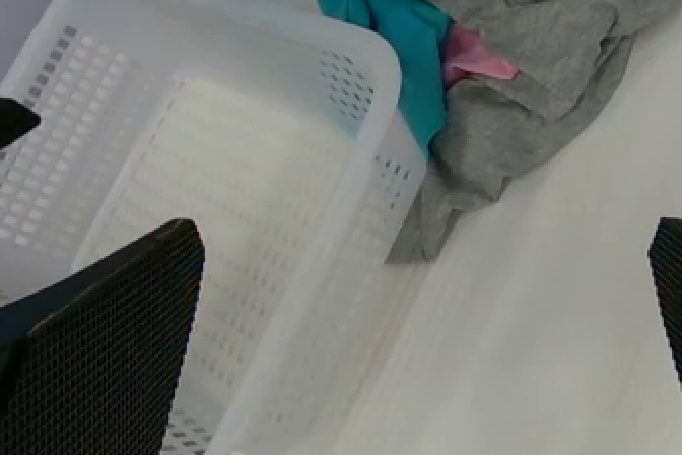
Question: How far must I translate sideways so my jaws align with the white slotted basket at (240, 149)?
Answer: 13.3 cm to the left

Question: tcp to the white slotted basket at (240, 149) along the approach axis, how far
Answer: about 27.9 cm

